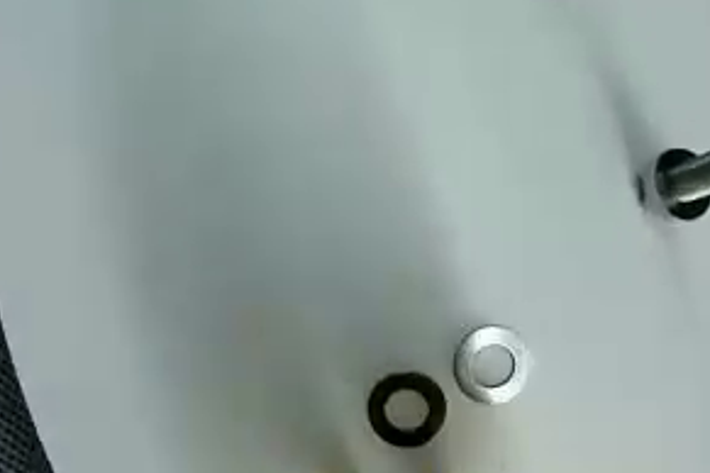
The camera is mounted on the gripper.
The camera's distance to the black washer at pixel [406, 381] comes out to 5 inches.
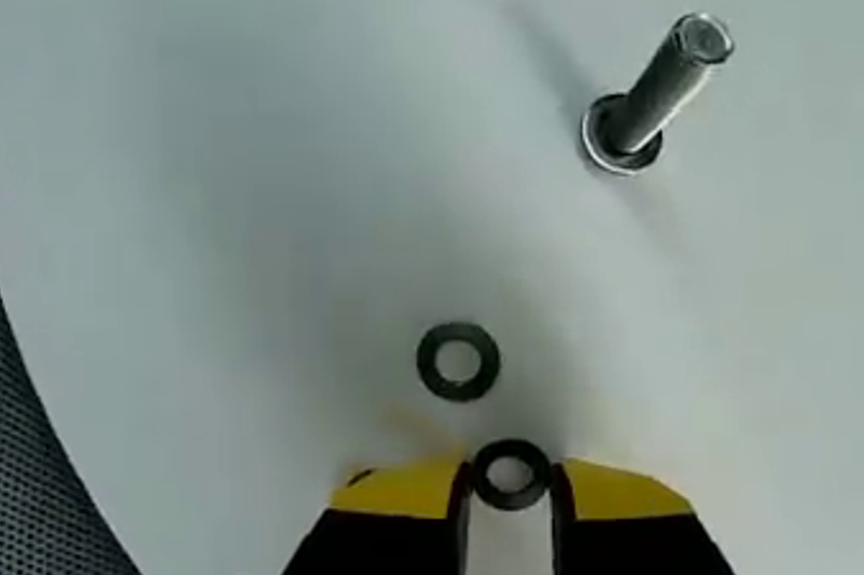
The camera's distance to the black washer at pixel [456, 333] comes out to 5 inches.
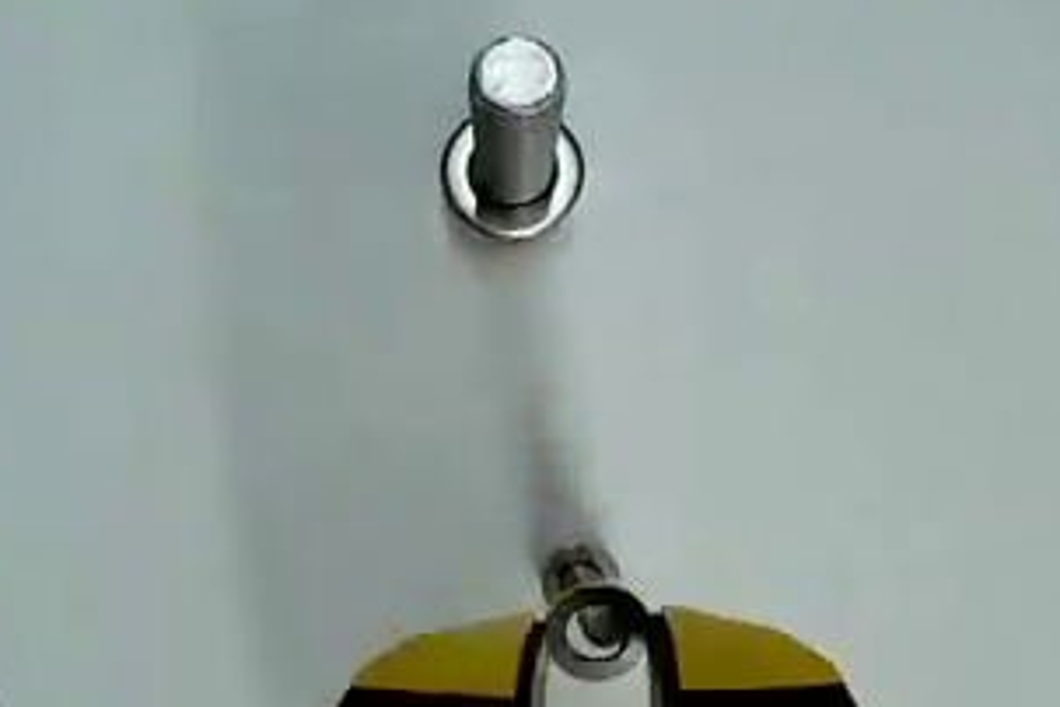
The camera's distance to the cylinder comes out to 6 inches.
